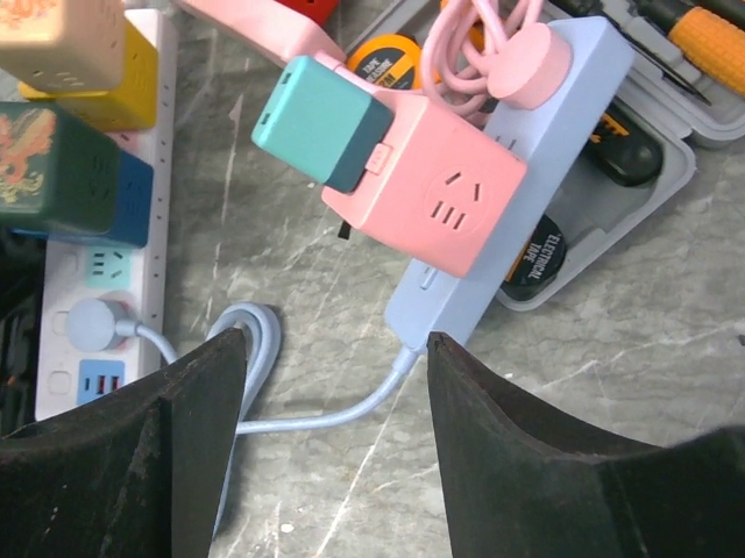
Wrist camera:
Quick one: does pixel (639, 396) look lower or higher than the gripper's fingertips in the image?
lower
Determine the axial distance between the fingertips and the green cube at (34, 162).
about 111 millimetres
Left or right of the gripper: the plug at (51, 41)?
left
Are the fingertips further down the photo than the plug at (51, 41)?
yes
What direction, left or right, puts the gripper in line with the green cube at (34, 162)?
left
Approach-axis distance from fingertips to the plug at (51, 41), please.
about 162 millimetres
